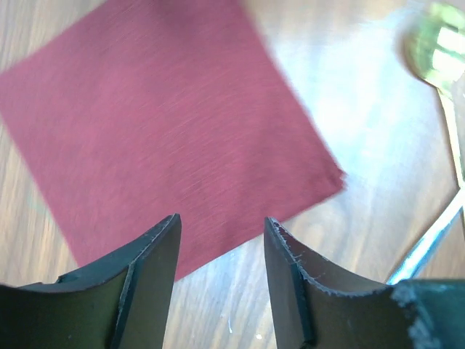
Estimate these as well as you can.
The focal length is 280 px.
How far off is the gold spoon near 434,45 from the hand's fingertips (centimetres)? 21.0 cm
